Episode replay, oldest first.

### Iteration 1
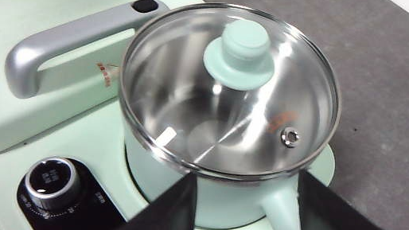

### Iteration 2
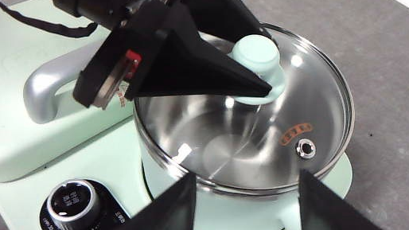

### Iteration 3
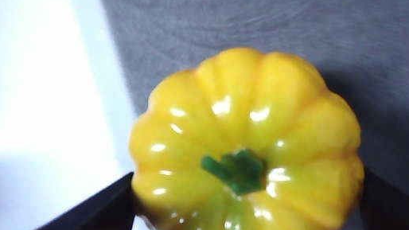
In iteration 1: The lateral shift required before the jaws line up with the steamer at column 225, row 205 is 1.5 cm left.
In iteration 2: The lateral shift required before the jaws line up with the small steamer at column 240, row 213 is 0.5 cm left.
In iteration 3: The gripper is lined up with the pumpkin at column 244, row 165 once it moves 0.2 cm left and 2.3 cm up.
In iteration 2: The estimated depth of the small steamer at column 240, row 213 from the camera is 22.8 cm.
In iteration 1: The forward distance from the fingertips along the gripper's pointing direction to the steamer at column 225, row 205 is 9.2 cm.
